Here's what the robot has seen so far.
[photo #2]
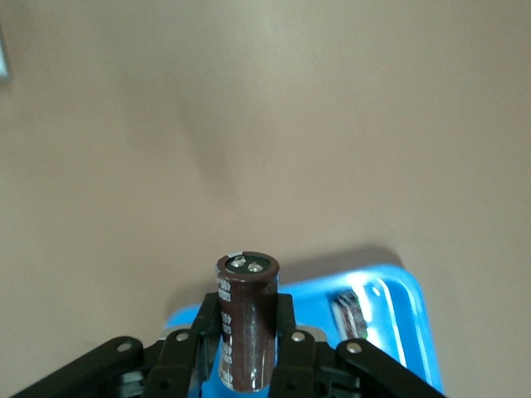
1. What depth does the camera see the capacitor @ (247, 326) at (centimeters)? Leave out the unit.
14.5
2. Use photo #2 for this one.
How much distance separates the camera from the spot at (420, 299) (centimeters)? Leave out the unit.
30.5
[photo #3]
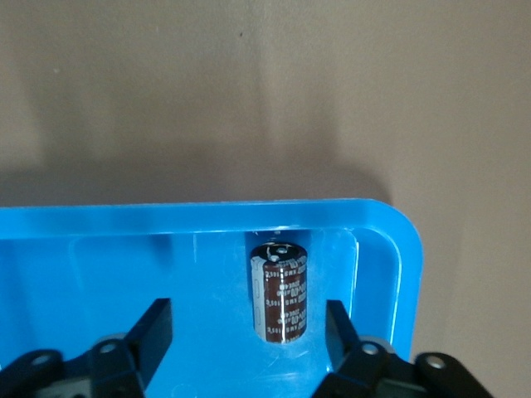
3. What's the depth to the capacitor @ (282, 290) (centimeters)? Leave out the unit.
16.0
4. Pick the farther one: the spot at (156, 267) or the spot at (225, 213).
spot at (156, 267)
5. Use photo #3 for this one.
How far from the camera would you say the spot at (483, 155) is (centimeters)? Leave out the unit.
18.0
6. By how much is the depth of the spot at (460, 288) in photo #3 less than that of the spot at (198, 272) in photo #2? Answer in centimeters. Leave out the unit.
14.7
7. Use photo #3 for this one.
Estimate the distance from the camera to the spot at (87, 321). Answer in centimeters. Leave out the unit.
18.8
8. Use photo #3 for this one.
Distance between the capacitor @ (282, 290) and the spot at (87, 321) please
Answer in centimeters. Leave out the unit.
12.0
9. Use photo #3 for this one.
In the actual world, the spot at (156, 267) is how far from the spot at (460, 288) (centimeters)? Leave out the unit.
18.7
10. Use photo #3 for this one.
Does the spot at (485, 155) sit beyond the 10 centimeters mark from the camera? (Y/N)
Y
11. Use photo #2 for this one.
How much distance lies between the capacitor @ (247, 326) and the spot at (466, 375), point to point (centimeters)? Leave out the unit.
33.0
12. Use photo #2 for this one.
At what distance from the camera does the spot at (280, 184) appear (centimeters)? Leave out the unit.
33.3
